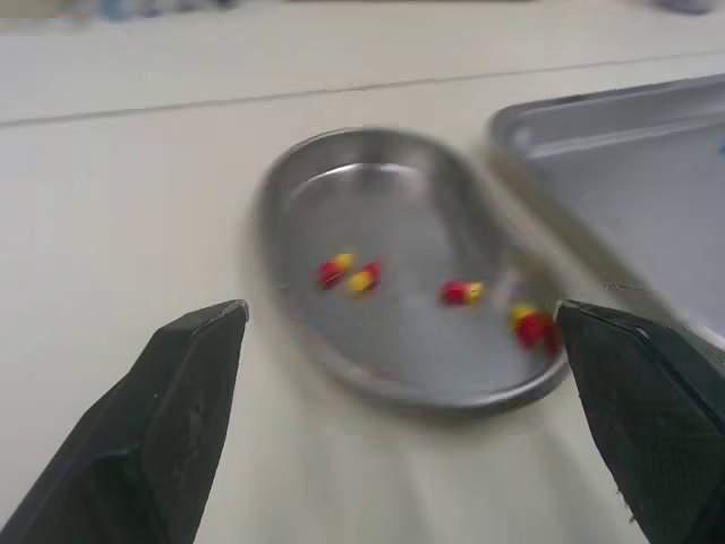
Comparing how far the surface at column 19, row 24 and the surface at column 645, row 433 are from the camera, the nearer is the surface at column 645, row 433.
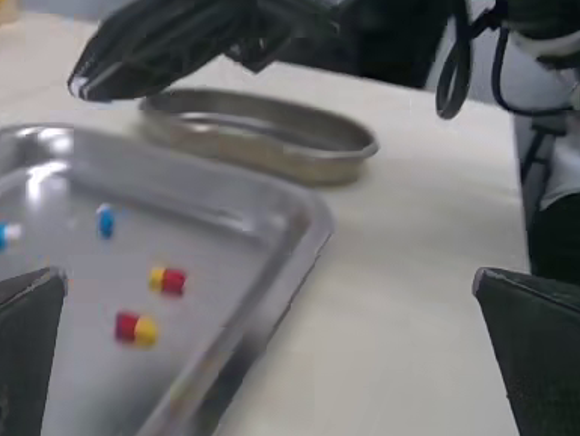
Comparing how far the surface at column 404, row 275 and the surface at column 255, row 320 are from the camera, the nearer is the surface at column 255, row 320.
